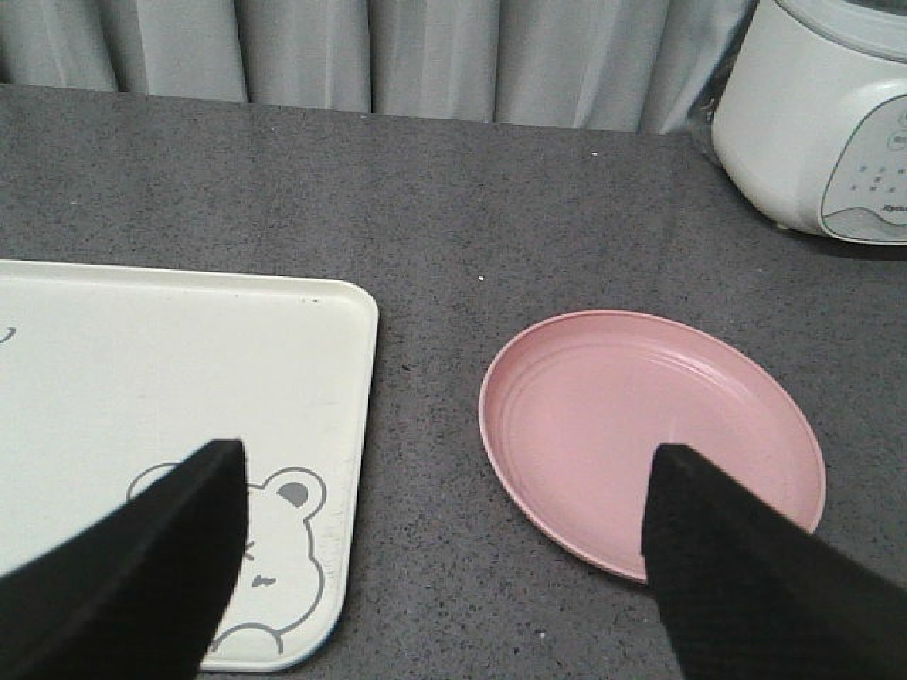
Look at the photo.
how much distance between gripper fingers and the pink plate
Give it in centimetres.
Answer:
34.5 cm
